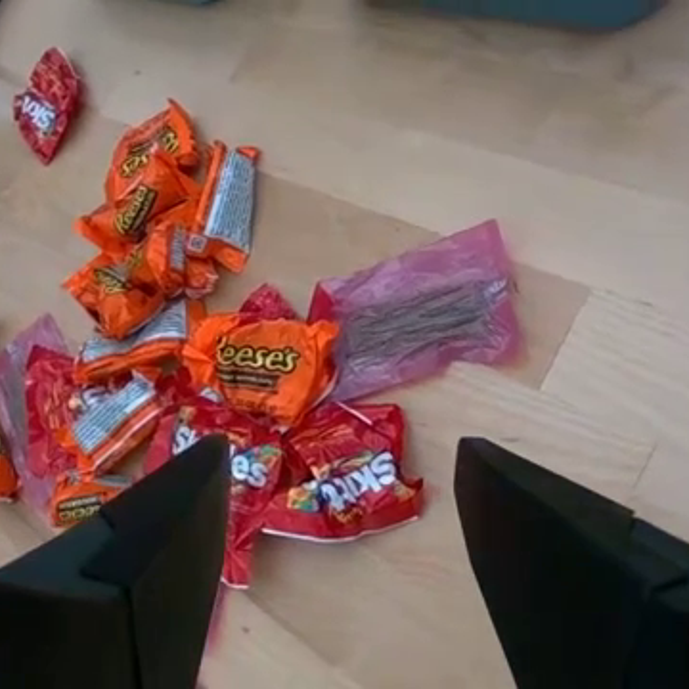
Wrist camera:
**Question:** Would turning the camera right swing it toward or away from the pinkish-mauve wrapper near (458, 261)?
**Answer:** toward

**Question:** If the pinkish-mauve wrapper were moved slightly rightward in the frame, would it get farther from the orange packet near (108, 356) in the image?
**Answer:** yes

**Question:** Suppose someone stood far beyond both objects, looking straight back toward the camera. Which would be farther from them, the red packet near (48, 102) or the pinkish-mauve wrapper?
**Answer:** the pinkish-mauve wrapper

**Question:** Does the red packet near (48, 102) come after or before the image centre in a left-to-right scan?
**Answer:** before

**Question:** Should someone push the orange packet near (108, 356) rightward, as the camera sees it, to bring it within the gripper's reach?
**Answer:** yes

